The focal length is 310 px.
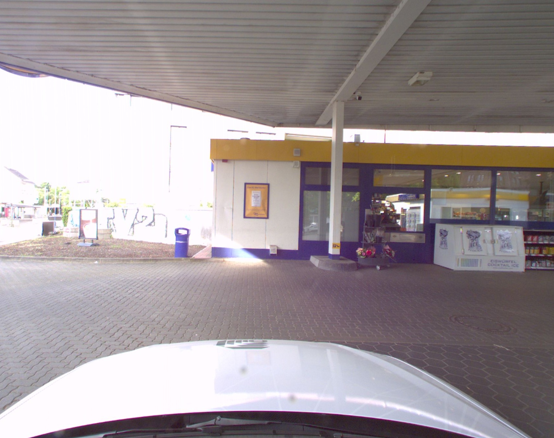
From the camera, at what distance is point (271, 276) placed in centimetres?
722

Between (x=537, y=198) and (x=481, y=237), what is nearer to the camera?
(x=481, y=237)

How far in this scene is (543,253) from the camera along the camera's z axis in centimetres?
968

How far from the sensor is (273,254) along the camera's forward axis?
9400 mm

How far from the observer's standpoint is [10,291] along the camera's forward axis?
18.6ft

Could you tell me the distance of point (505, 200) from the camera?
592 inches

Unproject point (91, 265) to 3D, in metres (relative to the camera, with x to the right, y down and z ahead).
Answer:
(-5.35, 1.33, 8.33)

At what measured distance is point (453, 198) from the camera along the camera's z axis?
14.8 metres

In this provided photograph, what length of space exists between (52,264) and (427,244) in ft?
36.8

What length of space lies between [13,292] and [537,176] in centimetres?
1556

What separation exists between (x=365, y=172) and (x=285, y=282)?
465 cm

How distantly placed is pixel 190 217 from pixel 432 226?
31.7 ft

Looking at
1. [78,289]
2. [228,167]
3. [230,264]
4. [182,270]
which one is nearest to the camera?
[78,289]

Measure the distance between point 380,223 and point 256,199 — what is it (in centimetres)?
387

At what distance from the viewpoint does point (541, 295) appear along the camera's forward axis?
6.72 metres

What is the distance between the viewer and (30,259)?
361 inches

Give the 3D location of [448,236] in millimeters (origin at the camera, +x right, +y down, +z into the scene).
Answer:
(4598, 457, 9181)

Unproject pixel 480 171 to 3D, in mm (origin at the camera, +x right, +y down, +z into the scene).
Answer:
(6278, -1485, 10704)

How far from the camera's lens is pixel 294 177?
9480 mm

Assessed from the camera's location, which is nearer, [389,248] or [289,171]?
[389,248]

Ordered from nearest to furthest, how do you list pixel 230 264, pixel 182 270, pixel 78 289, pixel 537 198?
pixel 78 289 → pixel 182 270 → pixel 230 264 → pixel 537 198

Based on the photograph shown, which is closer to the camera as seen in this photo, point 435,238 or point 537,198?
point 435,238

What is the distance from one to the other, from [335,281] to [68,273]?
6618 mm
